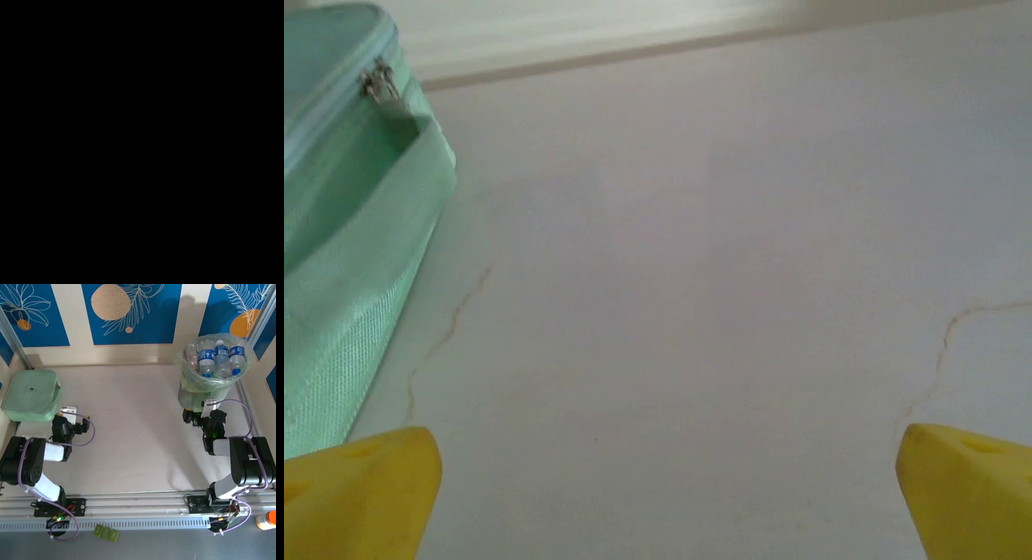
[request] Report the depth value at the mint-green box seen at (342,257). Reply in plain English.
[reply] About 17.2 cm.
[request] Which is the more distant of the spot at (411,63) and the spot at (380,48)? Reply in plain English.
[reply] The spot at (411,63) lies farther out.
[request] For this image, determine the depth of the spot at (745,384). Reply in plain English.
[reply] 17.2 cm.
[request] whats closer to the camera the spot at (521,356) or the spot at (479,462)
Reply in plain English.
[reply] The spot at (479,462) sits closer.
